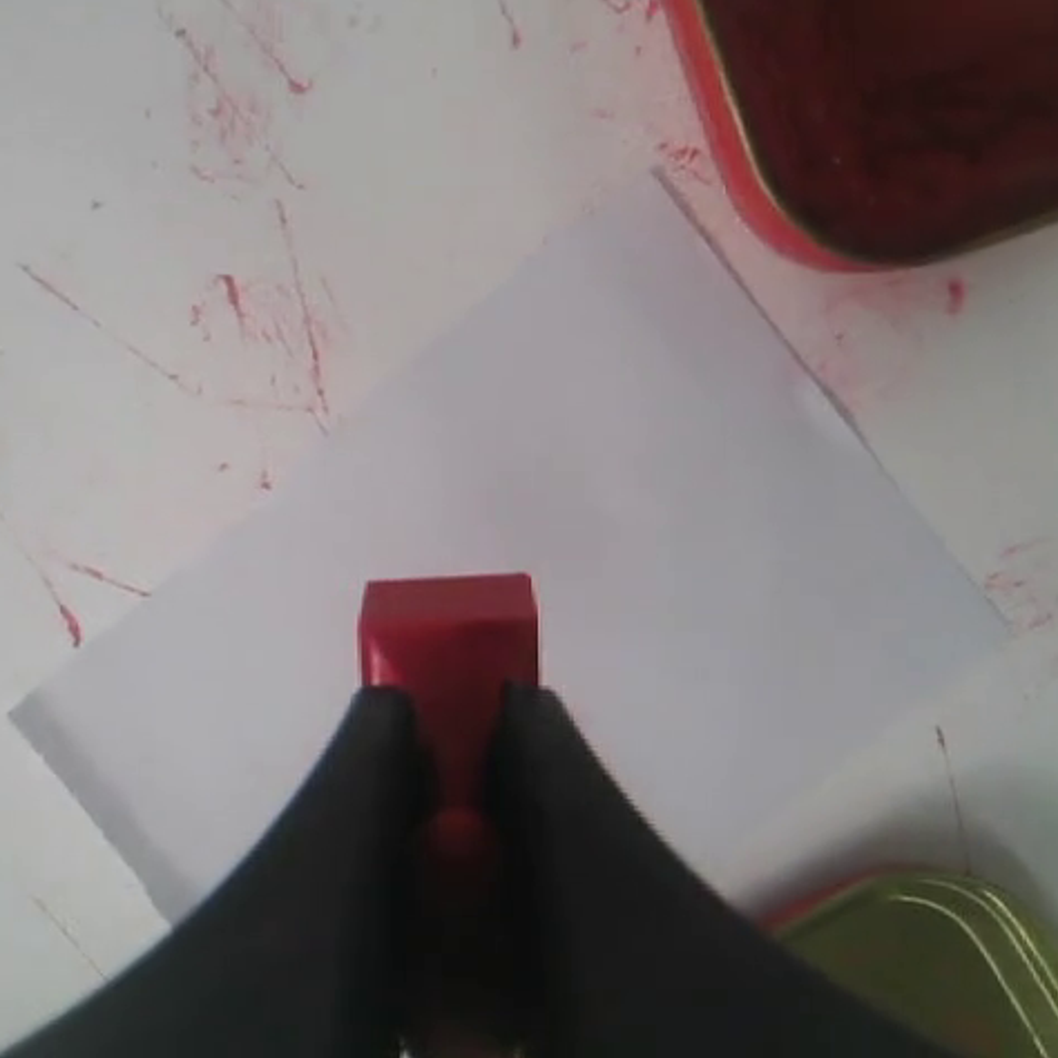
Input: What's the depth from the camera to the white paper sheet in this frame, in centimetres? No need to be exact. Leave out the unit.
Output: 20
